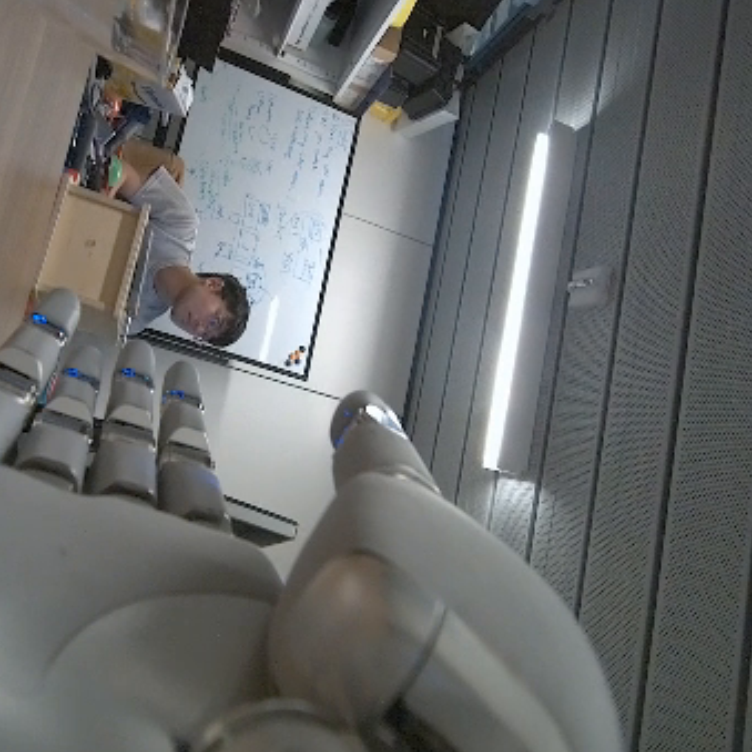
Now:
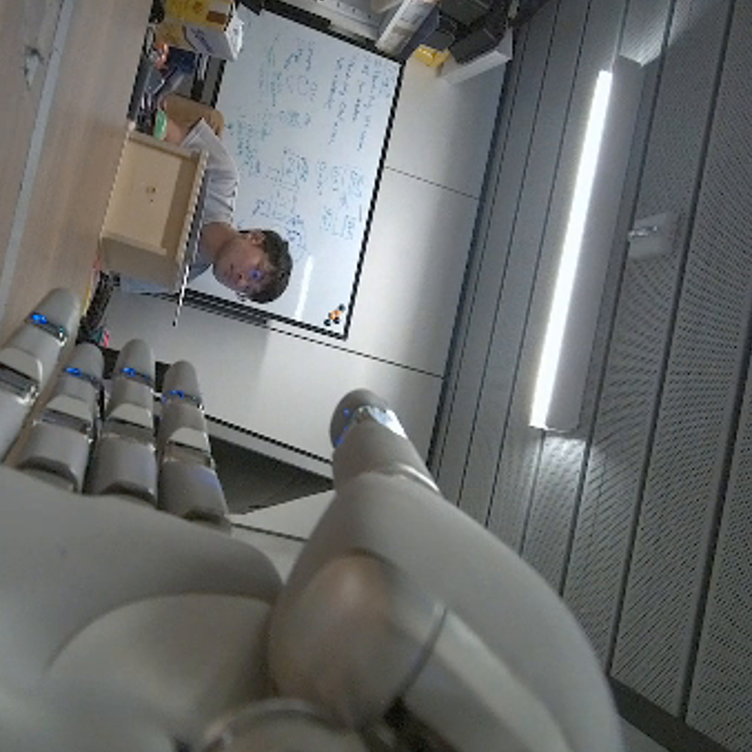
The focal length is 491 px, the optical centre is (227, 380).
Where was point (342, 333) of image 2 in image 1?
[302, 374]
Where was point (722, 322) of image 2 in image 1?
[653, 371]
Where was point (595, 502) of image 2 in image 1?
[547, 542]
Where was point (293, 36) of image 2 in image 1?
[255, 88]
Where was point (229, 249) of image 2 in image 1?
[187, 296]
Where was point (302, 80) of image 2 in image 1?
[263, 130]
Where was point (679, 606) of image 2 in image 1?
[626, 649]
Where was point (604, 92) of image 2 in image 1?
[542, 152]
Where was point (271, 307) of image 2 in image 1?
[231, 348]
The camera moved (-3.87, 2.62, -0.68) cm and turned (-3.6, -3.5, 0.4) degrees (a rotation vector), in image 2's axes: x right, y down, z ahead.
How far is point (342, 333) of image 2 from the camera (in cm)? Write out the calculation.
Match in image 1: (302, 374)
Lens distortion: small
With the camera's turn undone = (302, 374) rotated by (3.6, 3.5, -0.4) degrees = (333, 342)
Shift in x = 333 − 342 = -9 px, too small to triangulate
Depth ≈ 212.5 cm
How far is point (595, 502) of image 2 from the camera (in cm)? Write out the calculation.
Match in image 1: (547, 542)
Lens distortion: small, but non-square pixels can throw off triangulation
Depth ≈ 155.9 cm
